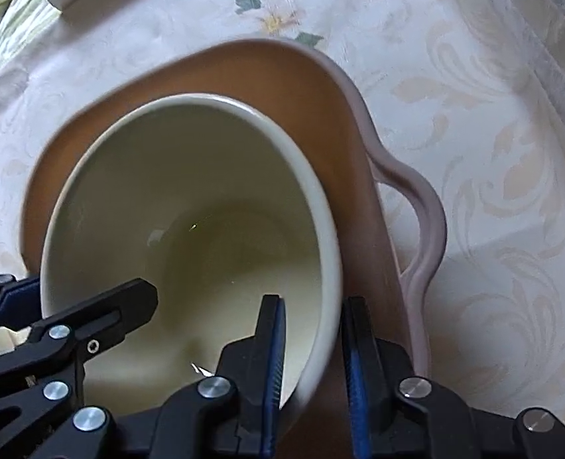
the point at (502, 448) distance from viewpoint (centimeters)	6.1
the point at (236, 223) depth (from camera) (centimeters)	15.7
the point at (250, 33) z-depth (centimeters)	20.2
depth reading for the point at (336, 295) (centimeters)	9.3
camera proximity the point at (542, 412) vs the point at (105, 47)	point at (542, 412)
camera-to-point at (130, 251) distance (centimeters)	15.6
